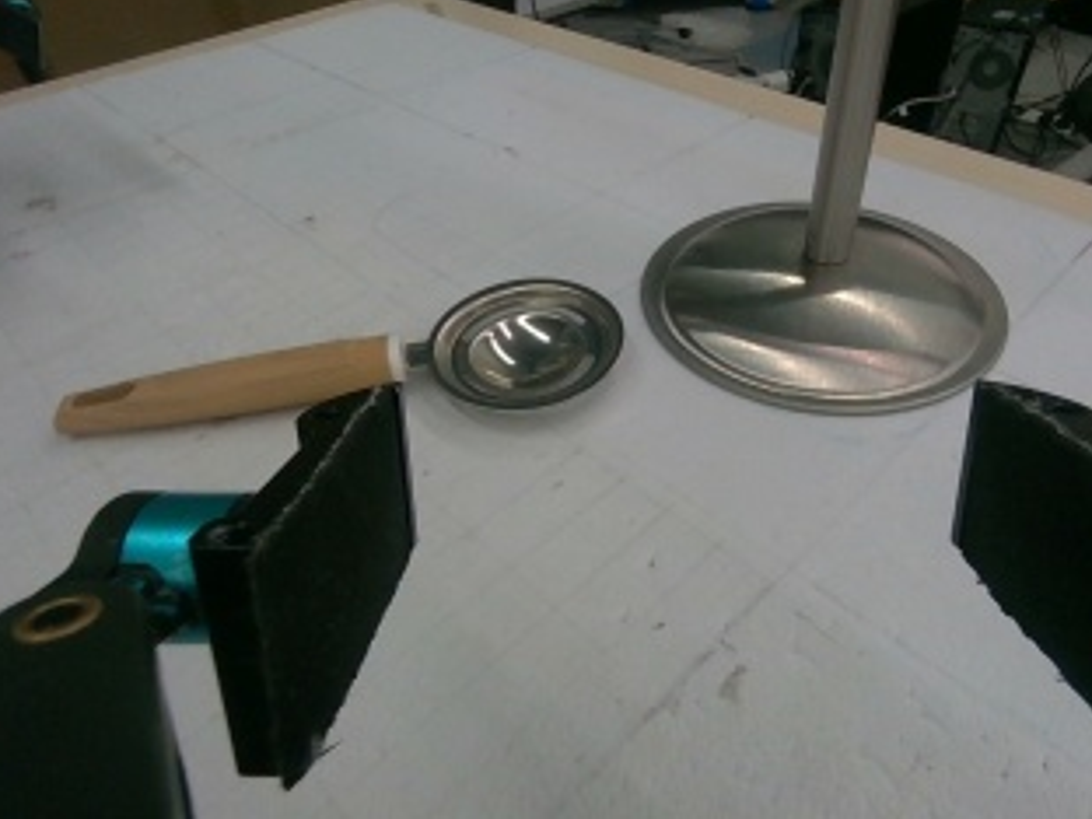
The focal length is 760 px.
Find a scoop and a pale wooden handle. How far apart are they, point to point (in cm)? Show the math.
Scoop: at (519, 348), depth ≈ 28.7 cm
Pale wooden handle: at (292, 376), depth ≈ 26.7 cm
Offset across the image ≈ 7.9 cm
Depth offset = 28.7 - 26.7 = 2.0 cm
Total distance = √(offset across the image² + depth offset²) = √(7.9² + 2.0²) = 8.1 cm
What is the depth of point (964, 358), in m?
0.278
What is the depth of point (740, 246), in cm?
33.6
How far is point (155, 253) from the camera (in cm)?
36.3
